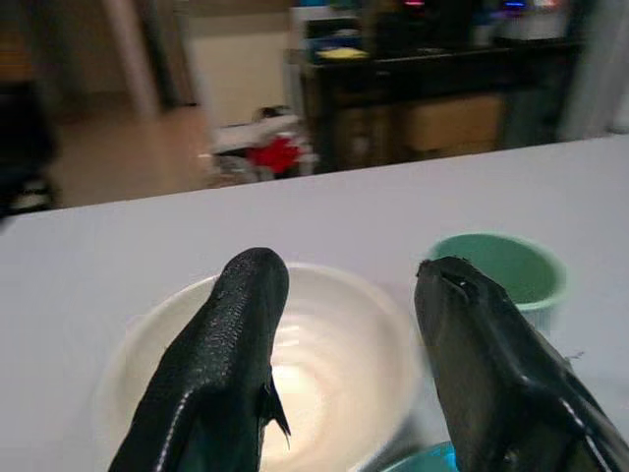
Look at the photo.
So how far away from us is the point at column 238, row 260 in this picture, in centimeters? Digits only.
9.1
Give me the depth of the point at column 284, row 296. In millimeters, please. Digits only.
95
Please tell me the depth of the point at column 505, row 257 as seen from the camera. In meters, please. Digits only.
0.274
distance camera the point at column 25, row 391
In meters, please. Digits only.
0.273
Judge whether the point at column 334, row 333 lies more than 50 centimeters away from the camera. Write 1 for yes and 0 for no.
0
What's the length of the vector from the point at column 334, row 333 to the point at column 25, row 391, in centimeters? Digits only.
21.5
